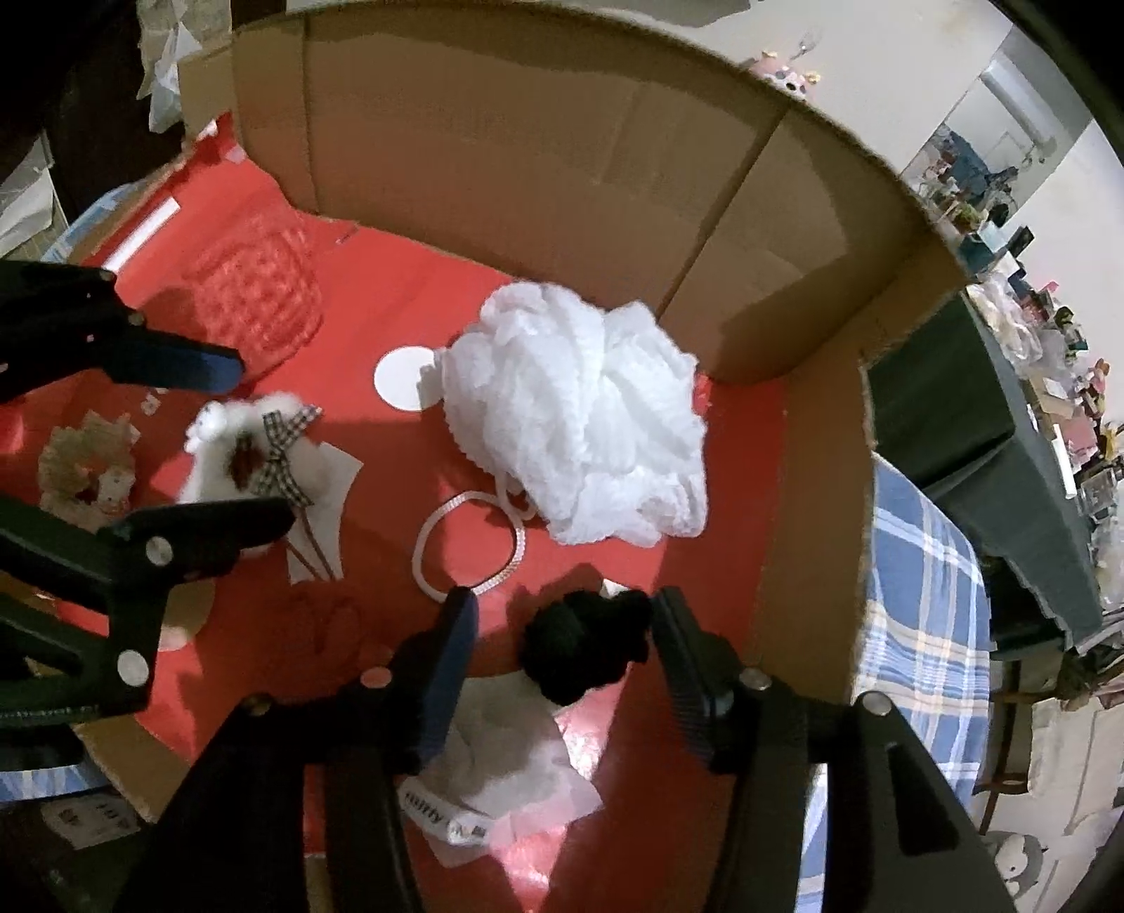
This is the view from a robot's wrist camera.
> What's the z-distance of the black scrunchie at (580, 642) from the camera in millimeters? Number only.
116
